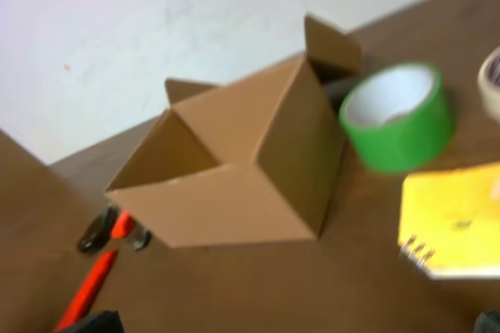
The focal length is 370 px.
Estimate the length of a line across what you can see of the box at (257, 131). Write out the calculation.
True size ≈ 25.9 cm
Edge pixels: (193, 245), (320, 22)
Size in the image = sqrt((320 - 193)^2 + (245 - 22)^2) = 257 px
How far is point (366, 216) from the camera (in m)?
0.30
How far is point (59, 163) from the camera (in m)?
0.91
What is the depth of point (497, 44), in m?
0.36
